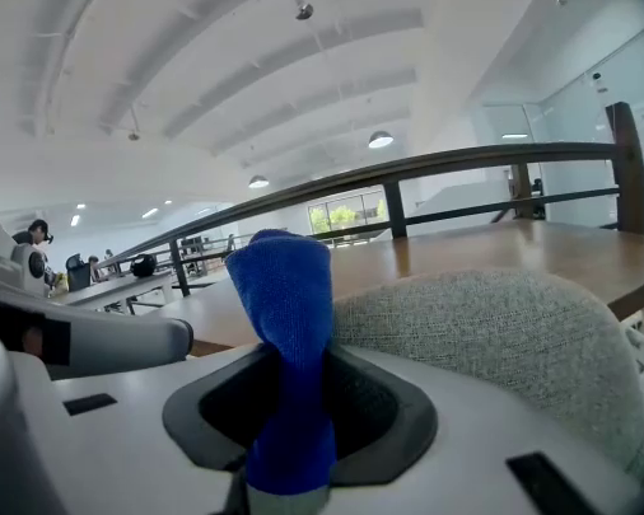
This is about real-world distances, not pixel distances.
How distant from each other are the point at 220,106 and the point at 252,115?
811mm

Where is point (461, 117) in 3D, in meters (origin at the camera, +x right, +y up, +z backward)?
(2.349, 2.233, -2.394)

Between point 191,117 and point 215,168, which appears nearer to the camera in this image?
point 191,117

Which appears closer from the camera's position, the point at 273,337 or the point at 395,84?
the point at 273,337

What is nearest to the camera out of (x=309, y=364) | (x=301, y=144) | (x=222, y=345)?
(x=309, y=364)

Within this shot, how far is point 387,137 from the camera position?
3341 mm

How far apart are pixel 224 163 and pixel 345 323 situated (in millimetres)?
6293

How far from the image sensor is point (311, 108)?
3723 millimetres

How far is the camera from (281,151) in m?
5.156

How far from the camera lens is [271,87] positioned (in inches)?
112.36

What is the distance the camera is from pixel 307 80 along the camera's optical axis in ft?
9.516

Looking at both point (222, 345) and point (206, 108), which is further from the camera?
point (206, 108)

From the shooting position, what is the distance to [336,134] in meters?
4.906

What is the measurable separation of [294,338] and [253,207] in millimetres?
875

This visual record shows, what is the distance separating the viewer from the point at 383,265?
1.256 feet

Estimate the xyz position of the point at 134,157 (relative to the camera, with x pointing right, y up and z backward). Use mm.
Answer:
(-3906, 2118, -2653)

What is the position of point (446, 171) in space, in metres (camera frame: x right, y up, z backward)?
(0.478, 0.321, -0.640)

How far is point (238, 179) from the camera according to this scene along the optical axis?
5.589 m

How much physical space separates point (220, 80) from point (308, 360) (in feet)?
13.802

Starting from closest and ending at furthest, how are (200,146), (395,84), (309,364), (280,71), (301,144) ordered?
1. (309,364)
2. (280,71)
3. (395,84)
4. (200,146)
5. (301,144)

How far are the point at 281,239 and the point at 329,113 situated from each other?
5201 mm

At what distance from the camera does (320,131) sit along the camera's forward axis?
15.396 ft

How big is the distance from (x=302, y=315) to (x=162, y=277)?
1.328 meters
